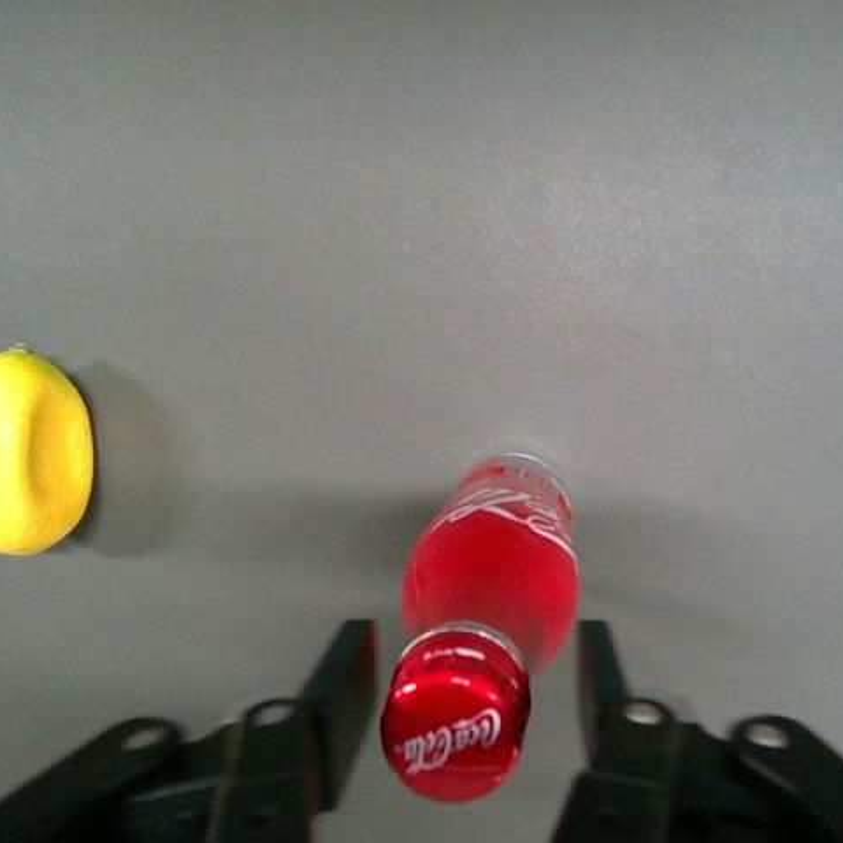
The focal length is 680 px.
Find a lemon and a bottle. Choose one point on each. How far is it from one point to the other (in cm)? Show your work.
Lemon: pixel (14, 422), depth: about 26.2 cm
Bottle: pixel (490, 580), depth: about 15.8 cm
Difference across the image: about 19.2 cm
Depth difference = 26.2 - 15.8 = 10.4 cm
Total distance = sqrt(difference across the image^2 + depth difference^2) = sqrt(19.2^2 + 10.4^2) = 21.8 cm
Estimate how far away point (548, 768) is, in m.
0.306
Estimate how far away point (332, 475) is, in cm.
29.8
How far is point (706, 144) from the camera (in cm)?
27.6
